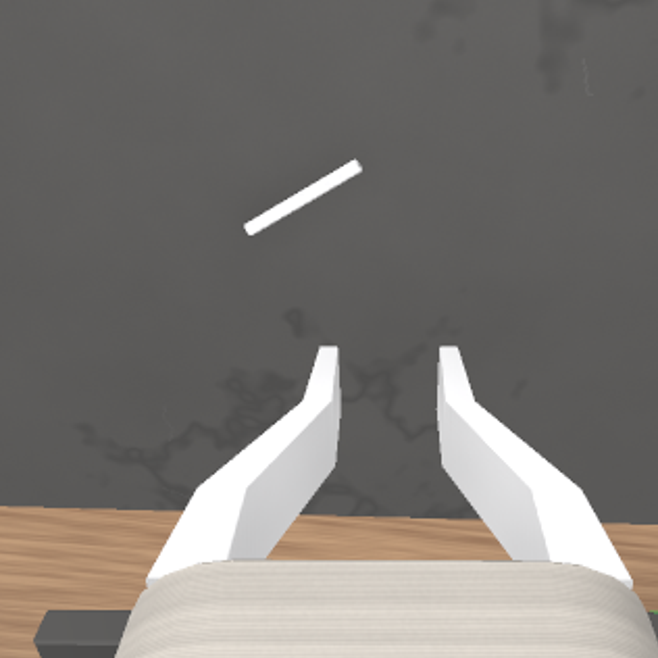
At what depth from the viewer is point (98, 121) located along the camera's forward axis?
0.156 meters

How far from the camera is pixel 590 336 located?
18.5 centimetres

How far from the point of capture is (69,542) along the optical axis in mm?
252

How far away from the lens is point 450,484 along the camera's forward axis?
0.224m

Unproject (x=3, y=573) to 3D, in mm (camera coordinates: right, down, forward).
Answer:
(-119, 89, 265)

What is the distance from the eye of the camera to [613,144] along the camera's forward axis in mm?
150

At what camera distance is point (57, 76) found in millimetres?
150

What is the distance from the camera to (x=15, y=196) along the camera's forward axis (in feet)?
0.556

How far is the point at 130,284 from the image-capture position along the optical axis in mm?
183

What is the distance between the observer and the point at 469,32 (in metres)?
0.137

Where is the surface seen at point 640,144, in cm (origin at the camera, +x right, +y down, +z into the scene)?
(7.6, -4.5, 15.0)
